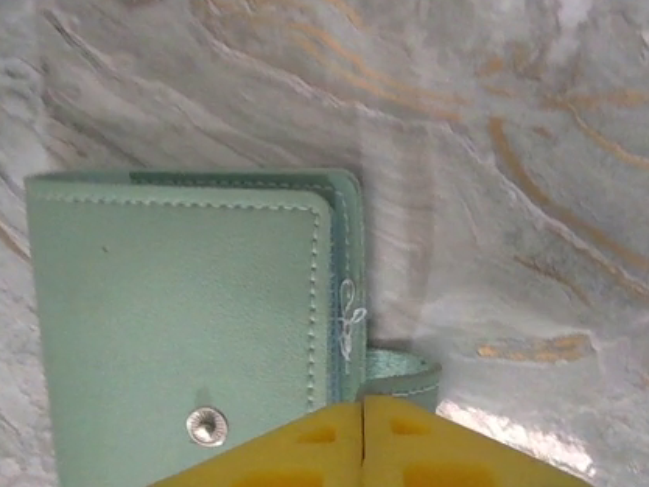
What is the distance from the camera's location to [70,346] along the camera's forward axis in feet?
0.47

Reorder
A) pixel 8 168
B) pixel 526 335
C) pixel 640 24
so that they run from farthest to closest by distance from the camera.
pixel 8 168
pixel 526 335
pixel 640 24

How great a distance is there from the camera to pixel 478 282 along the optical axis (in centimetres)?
13.1

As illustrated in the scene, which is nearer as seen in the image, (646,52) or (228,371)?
(646,52)

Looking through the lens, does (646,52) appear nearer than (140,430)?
Yes

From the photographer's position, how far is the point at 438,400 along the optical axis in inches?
5.48

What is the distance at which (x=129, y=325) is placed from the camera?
0.14 m

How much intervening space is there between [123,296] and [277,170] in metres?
0.04

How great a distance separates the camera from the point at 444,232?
5.16 inches

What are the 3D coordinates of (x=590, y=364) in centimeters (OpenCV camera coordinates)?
(5.7, 2.6, 12.8)

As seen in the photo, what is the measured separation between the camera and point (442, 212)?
0.13m

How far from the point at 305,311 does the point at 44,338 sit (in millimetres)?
64

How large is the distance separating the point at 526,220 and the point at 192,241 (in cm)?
7.0

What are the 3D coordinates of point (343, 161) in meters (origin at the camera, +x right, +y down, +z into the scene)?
(0.004, -0.018, 0.134)

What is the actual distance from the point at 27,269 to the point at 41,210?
4.0 cm

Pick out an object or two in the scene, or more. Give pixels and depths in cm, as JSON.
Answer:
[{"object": "grey marble-pattern tabletop", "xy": [603, 59], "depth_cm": 11.4}, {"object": "round silver snap stud", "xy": [207, 422], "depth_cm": 13.8}]

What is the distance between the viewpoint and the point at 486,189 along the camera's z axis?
12.6cm

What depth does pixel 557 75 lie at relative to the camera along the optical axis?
117 millimetres
